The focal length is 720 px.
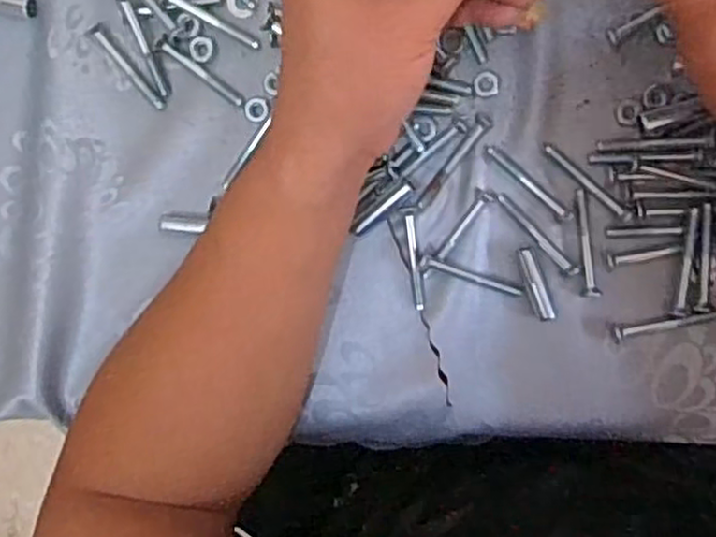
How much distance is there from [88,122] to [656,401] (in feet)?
1.130

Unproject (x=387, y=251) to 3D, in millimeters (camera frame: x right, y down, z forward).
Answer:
(16, -9, 387)

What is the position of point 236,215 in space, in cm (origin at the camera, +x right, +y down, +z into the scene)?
(-5.3, -2.3, 31.8)

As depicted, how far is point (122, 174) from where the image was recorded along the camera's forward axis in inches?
15.94

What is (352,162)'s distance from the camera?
0.306m

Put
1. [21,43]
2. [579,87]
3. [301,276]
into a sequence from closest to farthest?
[301,276]
[579,87]
[21,43]

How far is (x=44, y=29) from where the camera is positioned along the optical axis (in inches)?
15.70

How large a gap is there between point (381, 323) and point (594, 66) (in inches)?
6.88

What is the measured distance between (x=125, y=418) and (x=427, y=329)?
158mm

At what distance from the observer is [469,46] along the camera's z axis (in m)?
0.369

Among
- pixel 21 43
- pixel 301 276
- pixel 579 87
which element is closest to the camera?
pixel 301 276

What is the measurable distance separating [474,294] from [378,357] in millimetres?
63

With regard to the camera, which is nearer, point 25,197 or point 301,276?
point 301,276

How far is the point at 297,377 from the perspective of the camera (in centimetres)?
36.7

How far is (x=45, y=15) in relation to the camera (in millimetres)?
399

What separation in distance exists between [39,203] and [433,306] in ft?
0.746

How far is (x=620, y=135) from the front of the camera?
14.30 inches

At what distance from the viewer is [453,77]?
371mm

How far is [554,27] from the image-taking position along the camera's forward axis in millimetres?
362

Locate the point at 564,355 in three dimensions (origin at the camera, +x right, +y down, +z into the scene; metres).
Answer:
(0.111, 0.047, 0.383)

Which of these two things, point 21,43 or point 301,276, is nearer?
point 301,276

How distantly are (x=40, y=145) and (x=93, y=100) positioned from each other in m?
0.038

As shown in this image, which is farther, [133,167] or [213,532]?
[133,167]
